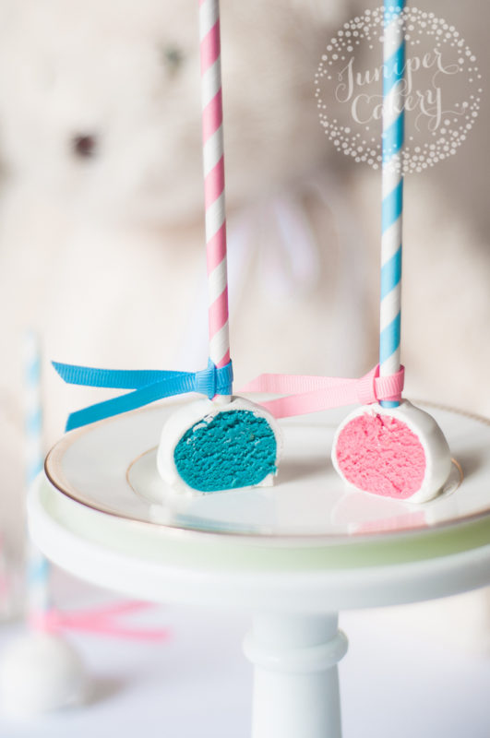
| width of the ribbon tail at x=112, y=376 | 6 mm |
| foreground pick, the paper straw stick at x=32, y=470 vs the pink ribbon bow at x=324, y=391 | the pink ribbon bow |
